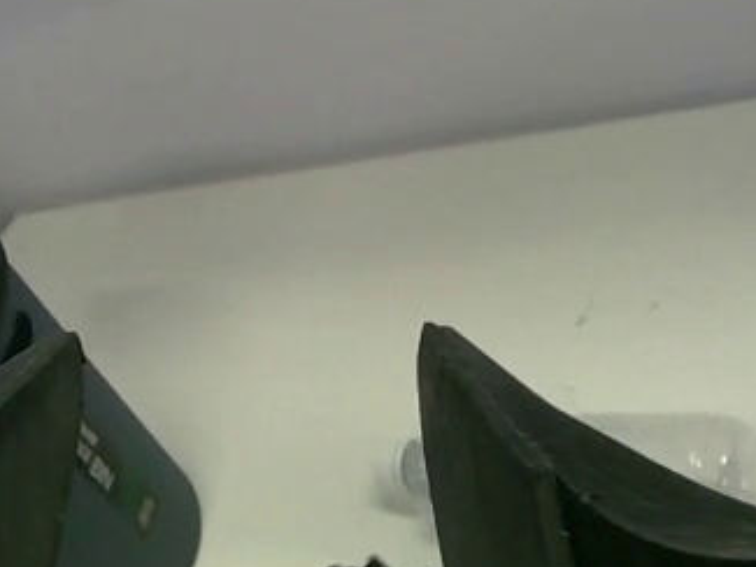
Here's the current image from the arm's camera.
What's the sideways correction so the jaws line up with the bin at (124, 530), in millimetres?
Left: 86 mm.
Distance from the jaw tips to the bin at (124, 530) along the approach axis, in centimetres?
13.1 cm.
